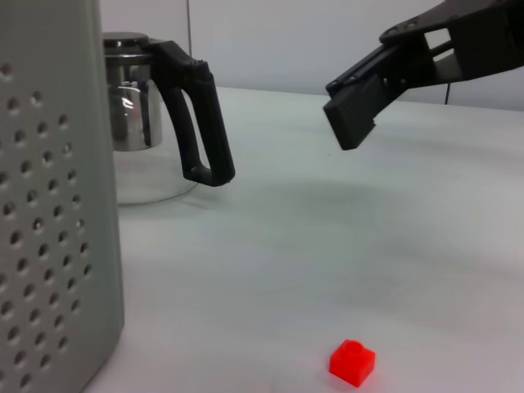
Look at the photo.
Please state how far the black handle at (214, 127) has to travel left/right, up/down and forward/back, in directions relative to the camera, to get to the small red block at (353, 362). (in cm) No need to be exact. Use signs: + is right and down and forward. 7, 13, -13
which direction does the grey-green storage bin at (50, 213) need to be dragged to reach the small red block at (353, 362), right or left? right
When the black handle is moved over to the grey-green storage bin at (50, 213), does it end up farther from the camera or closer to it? closer
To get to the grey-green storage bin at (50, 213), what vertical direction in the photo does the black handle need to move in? down
